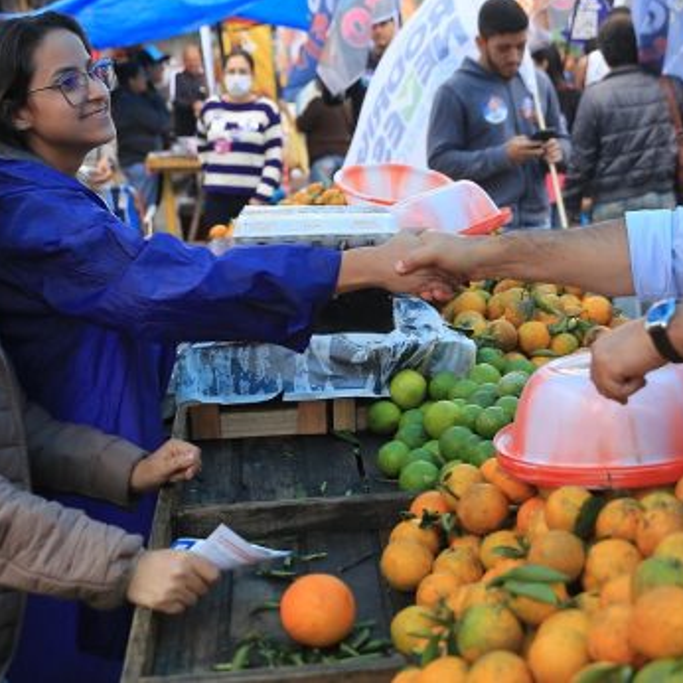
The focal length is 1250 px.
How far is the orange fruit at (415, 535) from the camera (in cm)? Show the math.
Endpoints: (390, 532), (441, 543)
Physical span ≈ 10.3 cm
Span in the image = √((441 - 390)² + (543 - 532)²) = 52 px
Depth = focal length × physical span / span in the image = 1250 × 10.3 / 52 = 247.6 cm
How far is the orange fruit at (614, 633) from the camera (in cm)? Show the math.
Endpoints: (612, 604), (612, 662)
Physical span ≈ 8.2 cm
Span in the image = 662 - 604 = 58 px
Depth = focal length × physical span / span in the image = 1250 × 8.2 / 58 = 176.7 cm
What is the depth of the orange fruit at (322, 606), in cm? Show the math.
Endpoints: (278, 610), (357, 610)
Physical span ≈ 13.6 cm
Span in the image = 357 - 278 = 79 px
Depth = focal length × physical span / span in the image = 1250 × 13.6 / 79 = 215.2 cm
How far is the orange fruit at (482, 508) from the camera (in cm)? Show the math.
Endpoints: (455, 508), (509, 508)
Physical span ≈ 10.4 cm
Span in the image = 509 - 455 = 54 px
Depth = focal length × physical span / span in the image = 1250 × 10.4 / 54 = 240.7 cm
